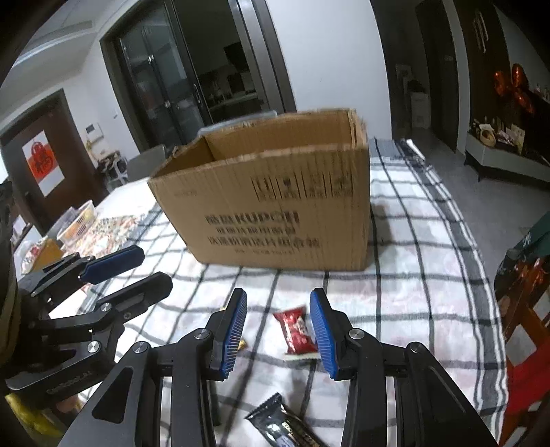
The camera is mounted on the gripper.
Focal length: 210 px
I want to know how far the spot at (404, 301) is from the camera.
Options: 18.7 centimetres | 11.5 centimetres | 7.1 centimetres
18.7 centimetres

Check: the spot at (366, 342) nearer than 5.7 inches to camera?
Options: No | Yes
Yes

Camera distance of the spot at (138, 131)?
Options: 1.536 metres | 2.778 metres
1.536 metres

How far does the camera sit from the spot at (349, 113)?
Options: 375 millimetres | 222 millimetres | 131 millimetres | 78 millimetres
222 millimetres

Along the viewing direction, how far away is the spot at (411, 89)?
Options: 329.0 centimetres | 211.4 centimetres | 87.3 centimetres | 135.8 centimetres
211.4 centimetres

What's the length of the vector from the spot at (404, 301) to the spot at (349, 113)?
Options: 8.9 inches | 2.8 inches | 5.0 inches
8.9 inches

